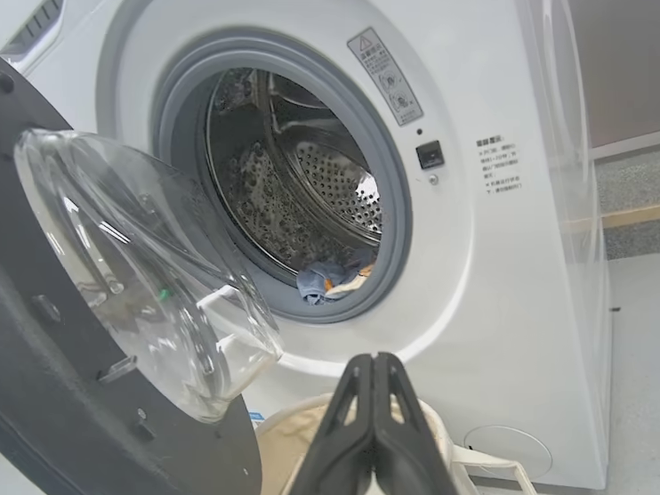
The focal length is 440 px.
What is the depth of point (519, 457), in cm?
56.2
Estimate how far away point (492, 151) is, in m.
0.359
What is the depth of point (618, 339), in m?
0.781
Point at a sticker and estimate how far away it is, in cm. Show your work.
Location: (366, 46)
Endpoints: (359, 34), (413, 119)
Apparent size = √((413 − 359)² + (119 − 34)²) = 101 px
Actual size ≈ 8.2 cm
Depth = focal length × actual size / apparent size = 440 × 8.2 / 101 = 35.7 cm
